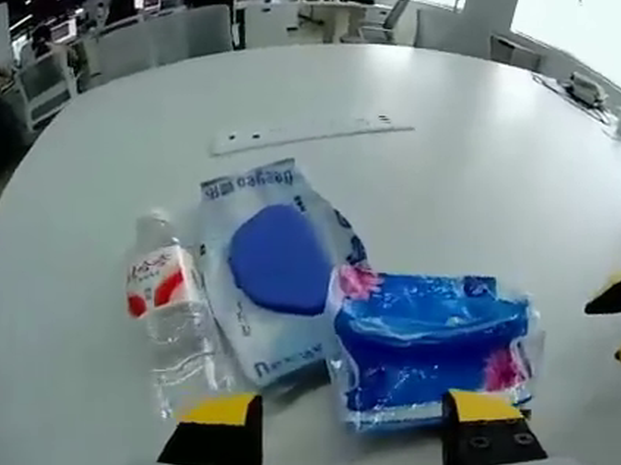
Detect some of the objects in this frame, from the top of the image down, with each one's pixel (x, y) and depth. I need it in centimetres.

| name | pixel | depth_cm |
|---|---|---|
| office chair | [209, 28] | 68.4 |
| office chair | [436, 30] | 107.5 |
| white power strip | [225, 143] | 35.7 |
| clear plastic bottle | [165, 292] | 15.7 |
| blue plastic package | [404, 341] | 16.1 |
| white wet wipes pack | [267, 345] | 19.6 |

